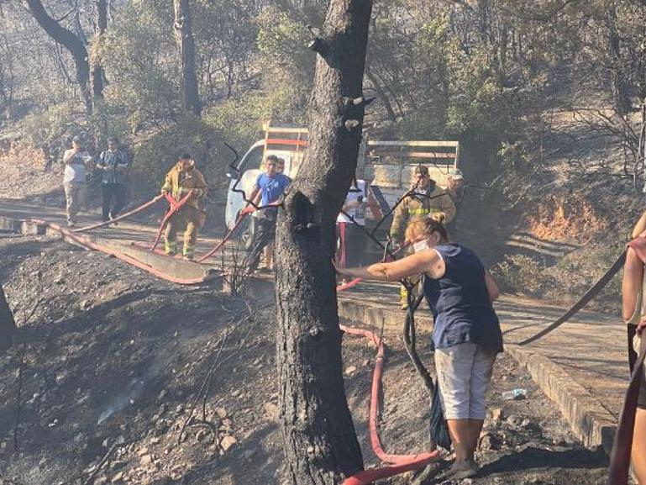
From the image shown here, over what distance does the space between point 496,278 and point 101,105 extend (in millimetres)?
15376

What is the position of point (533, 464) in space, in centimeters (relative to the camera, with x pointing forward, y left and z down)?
(485, -121, 128)

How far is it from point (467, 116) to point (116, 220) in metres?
6.42

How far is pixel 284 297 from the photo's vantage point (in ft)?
17.1

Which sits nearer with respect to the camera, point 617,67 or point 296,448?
point 296,448

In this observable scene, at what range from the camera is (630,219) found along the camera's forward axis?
12.7 meters

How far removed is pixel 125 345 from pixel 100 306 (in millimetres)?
1496

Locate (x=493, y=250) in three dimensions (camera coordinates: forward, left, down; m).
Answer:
(14.10, -2.85, 0.14)

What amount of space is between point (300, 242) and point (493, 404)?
211 centimetres

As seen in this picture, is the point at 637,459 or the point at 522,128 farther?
the point at 522,128

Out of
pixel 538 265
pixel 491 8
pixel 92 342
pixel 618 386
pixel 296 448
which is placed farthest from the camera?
pixel 491 8

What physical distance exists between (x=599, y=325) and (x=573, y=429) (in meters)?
3.91

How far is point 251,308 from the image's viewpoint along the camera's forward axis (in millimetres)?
9719

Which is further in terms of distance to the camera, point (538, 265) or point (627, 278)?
point (538, 265)

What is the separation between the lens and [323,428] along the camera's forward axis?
5.02m

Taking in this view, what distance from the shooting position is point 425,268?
15.9 feet

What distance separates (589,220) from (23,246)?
384 inches

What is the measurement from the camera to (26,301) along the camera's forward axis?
12619mm

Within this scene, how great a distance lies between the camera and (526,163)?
47.4 feet

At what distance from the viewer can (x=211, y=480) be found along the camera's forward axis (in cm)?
681

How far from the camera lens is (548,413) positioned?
5968mm

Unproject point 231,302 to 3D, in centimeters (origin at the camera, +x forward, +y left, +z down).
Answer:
(1026, 111, 73)

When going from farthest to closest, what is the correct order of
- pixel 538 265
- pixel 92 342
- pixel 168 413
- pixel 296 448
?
pixel 538 265, pixel 92 342, pixel 168 413, pixel 296 448
